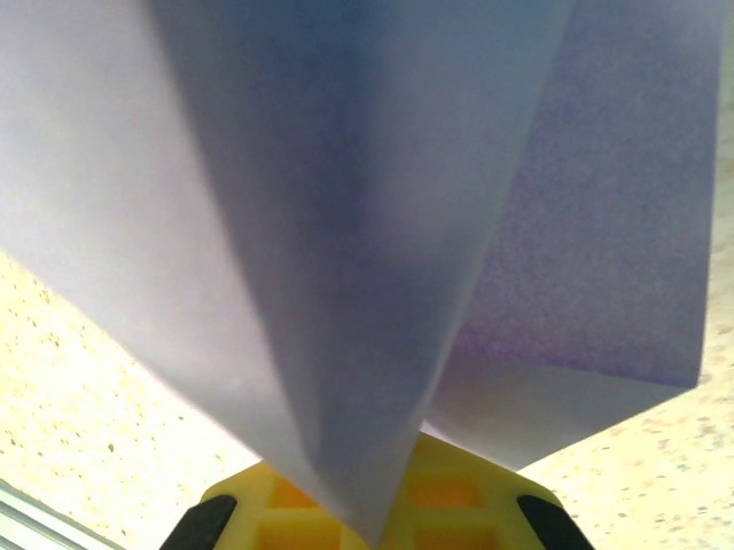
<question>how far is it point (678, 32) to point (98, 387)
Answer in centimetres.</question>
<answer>24.6 centimetres</answer>
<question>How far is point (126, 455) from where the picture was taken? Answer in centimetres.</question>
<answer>21.2 centimetres</answer>
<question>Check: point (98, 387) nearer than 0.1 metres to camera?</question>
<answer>No</answer>
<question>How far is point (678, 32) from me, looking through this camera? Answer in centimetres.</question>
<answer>11.2 centimetres</answer>
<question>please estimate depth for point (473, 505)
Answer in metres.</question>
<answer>0.069 metres</answer>
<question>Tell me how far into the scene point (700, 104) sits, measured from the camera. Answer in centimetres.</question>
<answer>11.5 centimetres</answer>
